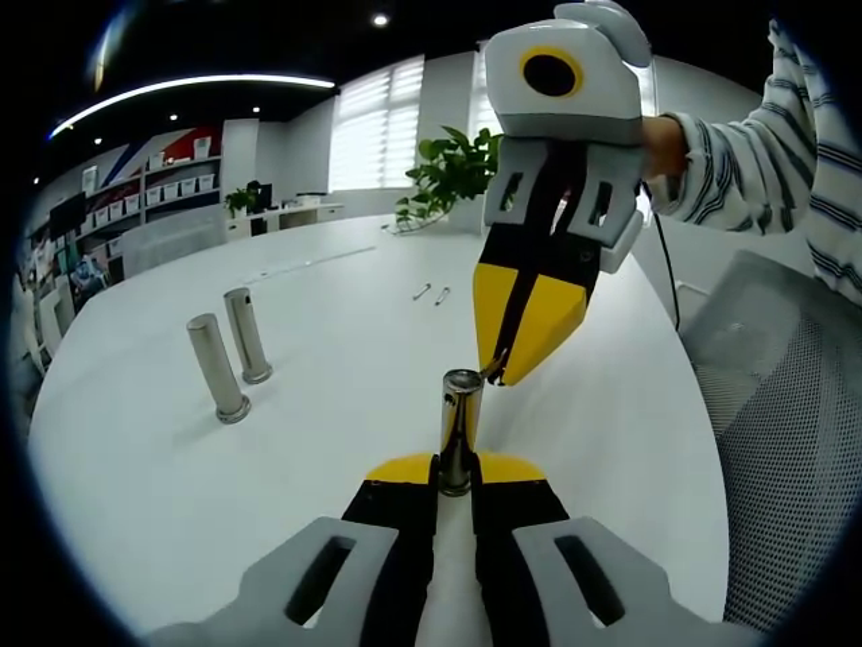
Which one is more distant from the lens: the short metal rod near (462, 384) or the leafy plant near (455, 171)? the leafy plant
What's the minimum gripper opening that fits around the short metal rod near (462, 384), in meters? 0.012 meters
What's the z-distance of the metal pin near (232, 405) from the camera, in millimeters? 131 millimeters
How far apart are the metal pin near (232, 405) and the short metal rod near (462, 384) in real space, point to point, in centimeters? 14.3 centimeters
